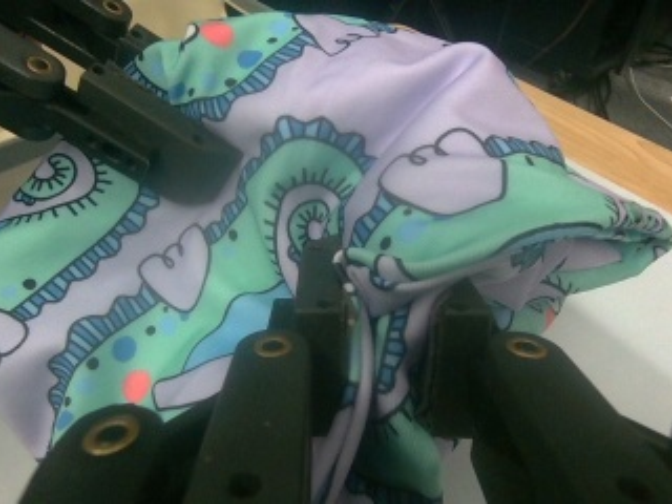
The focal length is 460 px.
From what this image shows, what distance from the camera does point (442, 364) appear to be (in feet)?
0.249

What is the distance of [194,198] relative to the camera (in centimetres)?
9.8

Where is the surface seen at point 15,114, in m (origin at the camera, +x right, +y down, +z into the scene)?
(-0.070, -0.030, 0.098)

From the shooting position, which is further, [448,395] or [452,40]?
[452,40]

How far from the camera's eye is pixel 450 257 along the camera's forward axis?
0.079 meters

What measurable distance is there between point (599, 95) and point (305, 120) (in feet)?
5.615

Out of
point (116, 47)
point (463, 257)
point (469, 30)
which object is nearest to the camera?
point (463, 257)

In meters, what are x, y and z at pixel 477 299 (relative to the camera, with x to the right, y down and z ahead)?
(0.024, 0.008, 0.077)

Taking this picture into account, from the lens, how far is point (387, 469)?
0.261 feet

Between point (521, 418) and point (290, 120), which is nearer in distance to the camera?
point (521, 418)

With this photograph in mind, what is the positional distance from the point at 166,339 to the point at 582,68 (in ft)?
5.366

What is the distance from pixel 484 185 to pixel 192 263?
0.202 ft

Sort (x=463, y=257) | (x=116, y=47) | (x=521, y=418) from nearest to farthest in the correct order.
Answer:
(x=521, y=418) → (x=463, y=257) → (x=116, y=47)

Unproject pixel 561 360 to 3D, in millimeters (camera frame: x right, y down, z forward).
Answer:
(33, 16, 68)

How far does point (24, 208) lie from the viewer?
0.313ft

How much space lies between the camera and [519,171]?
8.2 centimetres

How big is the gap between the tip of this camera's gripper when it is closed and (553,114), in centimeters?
39.1

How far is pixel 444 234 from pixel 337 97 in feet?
0.115

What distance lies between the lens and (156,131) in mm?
90

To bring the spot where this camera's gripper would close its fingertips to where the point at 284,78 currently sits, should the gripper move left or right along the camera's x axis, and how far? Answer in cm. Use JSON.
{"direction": "left", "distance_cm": 1.7}

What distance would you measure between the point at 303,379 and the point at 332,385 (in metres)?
0.014

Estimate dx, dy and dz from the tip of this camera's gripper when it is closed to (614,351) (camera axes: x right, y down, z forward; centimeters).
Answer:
(14.3, 4.7, 13.5)

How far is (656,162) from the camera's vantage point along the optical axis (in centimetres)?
37.5

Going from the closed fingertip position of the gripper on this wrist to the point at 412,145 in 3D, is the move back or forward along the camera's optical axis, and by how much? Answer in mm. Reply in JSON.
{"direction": "back", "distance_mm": 25}

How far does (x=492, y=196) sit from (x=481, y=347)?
0.026 meters

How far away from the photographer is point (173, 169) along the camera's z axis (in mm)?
95

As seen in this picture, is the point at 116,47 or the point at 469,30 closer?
the point at 116,47
